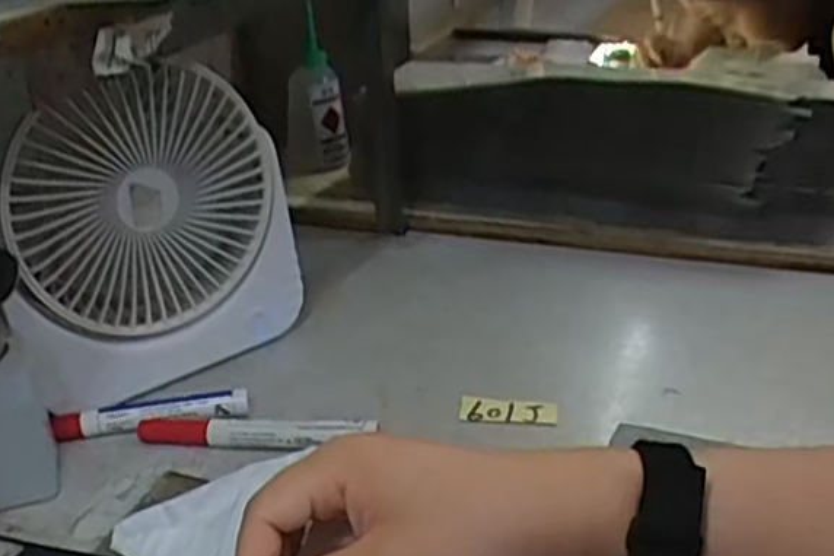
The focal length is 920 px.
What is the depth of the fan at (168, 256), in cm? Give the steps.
Opposite edges: (92, 83), (188, 374)
Actual size ≈ 18.4 cm
Size in the image = sqrt((188 - 92)^2 + (374 - 83)^2) = 306 px
Depth = focal length * actual size / size in the image = 920 * 18.4 / 306 = 55.3 cm
